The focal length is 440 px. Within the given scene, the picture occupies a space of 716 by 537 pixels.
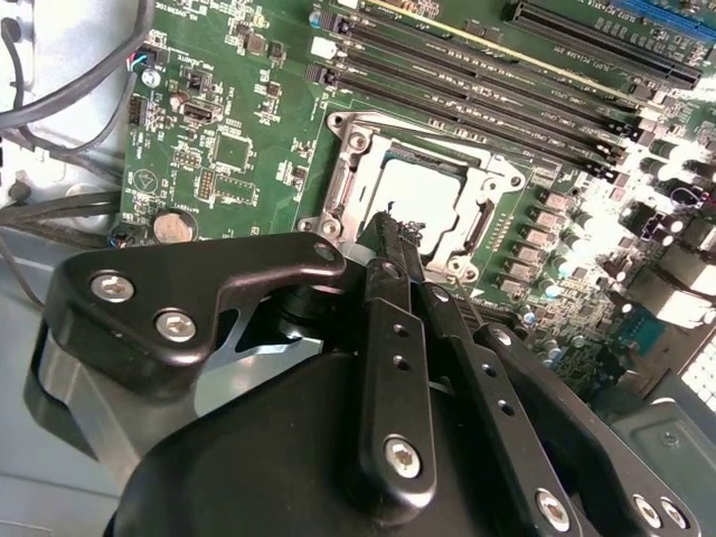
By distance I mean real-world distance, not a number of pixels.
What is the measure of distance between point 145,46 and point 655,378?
1.020 feet

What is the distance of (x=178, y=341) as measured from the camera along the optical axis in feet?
0.226

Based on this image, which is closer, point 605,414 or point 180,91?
point 180,91

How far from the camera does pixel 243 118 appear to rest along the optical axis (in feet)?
0.691

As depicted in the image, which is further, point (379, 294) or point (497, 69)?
point (497, 69)

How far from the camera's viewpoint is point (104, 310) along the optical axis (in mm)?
67

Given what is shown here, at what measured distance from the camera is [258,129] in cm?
21.3

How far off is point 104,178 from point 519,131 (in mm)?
216

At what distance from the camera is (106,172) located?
23.6 centimetres

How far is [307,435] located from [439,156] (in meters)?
0.173

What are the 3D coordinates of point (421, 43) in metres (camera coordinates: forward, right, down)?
(0.193, 0.028, -0.098)

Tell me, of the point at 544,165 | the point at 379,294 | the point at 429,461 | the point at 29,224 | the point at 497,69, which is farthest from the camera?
the point at 29,224

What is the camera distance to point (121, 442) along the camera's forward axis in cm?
6.4

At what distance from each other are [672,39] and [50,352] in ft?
0.827

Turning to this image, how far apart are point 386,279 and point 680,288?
0.603ft

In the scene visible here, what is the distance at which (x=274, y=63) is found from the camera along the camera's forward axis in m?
0.200

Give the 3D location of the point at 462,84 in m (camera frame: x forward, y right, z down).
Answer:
(0.201, 0.048, -0.083)

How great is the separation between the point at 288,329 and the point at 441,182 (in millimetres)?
132

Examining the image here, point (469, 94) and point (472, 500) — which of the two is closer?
point (472, 500)

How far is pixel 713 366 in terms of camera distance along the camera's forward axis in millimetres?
217

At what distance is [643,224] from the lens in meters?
0.224

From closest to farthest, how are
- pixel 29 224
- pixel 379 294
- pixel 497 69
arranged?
pixel 379 294 < pixel 497 69 < pixel 29 224

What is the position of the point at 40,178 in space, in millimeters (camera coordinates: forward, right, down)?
(241, -173, -48)
